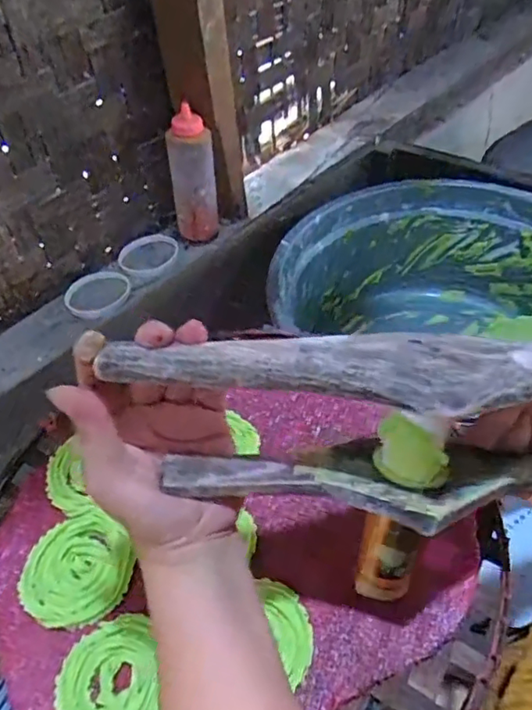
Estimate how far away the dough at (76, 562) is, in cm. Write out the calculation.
Edge pixels: (76, 516), (76, 627)
Physical size ≈ 7.9 cm
Size in the image = 627 − 516 = 111 px
Focal length ≈ 570 px
Depth = focal length × physical size / size in the image = 570 × 7.9 / 111 = 40.6 cm
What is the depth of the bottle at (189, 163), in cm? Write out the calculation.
Edge pixels: (183, 100), (201, 242)
Physical size ≈ 20.0 cm
Size in the image = √((201 − 183)² + (242 − 100)²) = 143 px
Depth = focal length × physical size / size in the image = 570 × 20.0 / 143 = 79.7 cm
